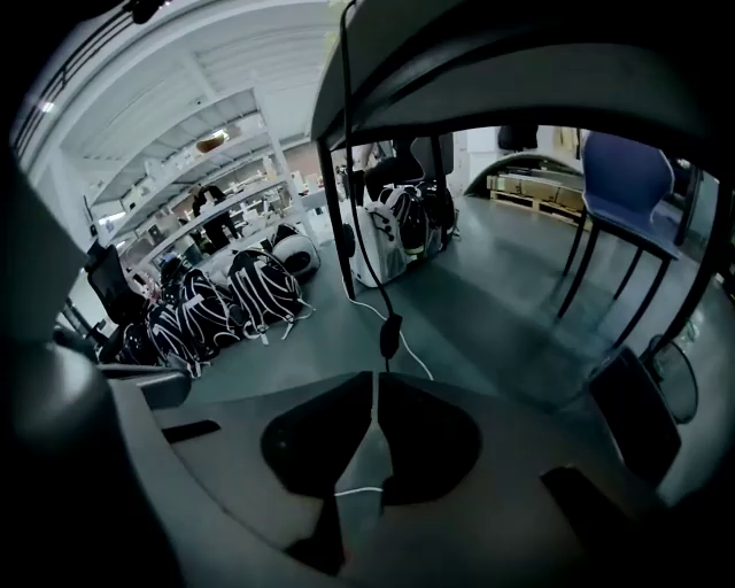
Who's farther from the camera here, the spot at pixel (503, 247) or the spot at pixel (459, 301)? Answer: The spot at pixel (503, 247).
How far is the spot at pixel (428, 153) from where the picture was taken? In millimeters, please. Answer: Approx. 974 mm.
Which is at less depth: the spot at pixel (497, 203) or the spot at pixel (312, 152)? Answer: The spot at pixel (497, 203).
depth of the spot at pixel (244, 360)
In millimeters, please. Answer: Approx. 758 mm.
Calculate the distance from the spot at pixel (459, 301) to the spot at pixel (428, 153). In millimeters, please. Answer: Approx. 1012 mm.
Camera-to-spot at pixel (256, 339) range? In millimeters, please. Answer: Approx. 862 mm.
